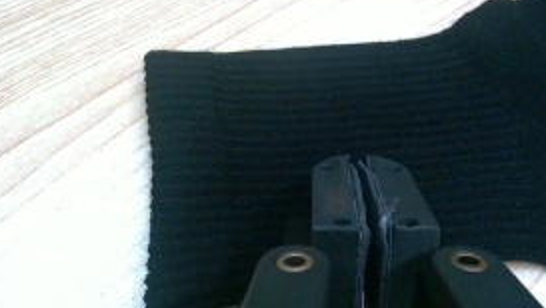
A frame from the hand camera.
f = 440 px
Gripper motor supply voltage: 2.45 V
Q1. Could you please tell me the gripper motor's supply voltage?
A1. The gripper motor's supply voltage is 2.45 V.

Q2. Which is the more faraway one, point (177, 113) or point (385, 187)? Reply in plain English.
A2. Comparing point (385, 187) and point (177, 113), the more distant object is point (177, 113).

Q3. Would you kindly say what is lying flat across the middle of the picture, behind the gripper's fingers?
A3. It is a piece of black ribbed fabric that looks like a sock.

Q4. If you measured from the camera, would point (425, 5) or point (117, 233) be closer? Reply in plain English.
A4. In the comparison between point (425, 5) and point (117, 233), the closer to the camera is point (117, 233).

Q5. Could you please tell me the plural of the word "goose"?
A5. Geese.

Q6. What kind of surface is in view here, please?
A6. A pale wood-grain surface.

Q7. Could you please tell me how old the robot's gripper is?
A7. I can't tell from the photo.

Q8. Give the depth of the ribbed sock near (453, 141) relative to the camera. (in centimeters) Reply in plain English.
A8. Along the camera's viewing axis, the ribbed sock near (453, 141) is 12 centimeters out.

